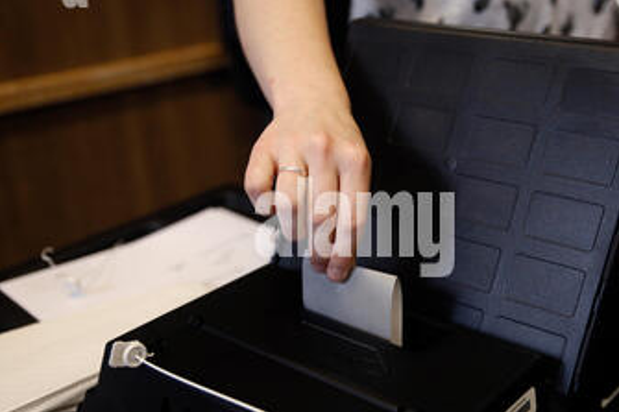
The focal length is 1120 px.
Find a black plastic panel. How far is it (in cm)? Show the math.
Pixel: (509, 165)
Endpoints: (449, 28), (571, 383)
Apparent size = √((571 - 449)² + (383 - 28)²) = 375 px
Physical size ≈ 27.1 cm
Distance from the camera = focal length · physical size / apparent size = 1120 · 27.1 / 375 = 80.9 cm
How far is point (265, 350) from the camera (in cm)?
76.6
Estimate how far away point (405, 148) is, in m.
0.861
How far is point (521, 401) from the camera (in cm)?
74.7
